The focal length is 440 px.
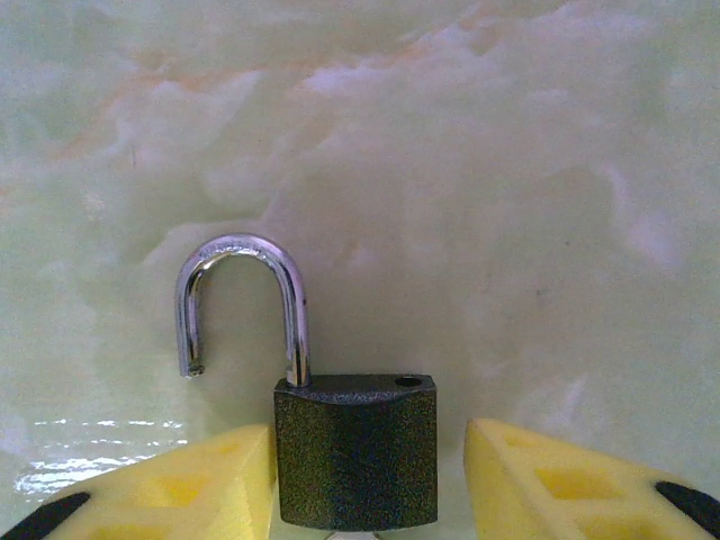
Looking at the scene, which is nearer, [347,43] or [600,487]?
[600,487]

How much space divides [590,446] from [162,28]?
0.128m

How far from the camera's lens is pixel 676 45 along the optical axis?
0.303ft

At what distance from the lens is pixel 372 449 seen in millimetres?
81

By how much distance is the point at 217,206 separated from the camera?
89 millimetres

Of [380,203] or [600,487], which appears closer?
[600,487]

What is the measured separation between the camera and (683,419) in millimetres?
101

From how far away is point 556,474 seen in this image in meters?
0.068

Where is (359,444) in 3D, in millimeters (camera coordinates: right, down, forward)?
(-1, 32, 81)

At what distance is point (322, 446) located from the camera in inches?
3.22

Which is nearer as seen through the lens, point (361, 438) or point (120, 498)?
point (120, 498)

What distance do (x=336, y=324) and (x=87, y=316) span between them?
0.170 feet

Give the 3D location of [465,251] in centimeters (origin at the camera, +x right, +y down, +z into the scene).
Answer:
(2.2, -0.4, 9.4)

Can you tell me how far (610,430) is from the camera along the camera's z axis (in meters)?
0.100

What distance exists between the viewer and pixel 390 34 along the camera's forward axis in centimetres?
8.8

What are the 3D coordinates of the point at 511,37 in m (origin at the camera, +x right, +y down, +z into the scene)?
(0.031, -0.048, 0.090)

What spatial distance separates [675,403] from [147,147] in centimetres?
12.9

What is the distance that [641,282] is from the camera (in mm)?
97

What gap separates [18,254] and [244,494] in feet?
0.218

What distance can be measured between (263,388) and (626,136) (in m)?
0.095
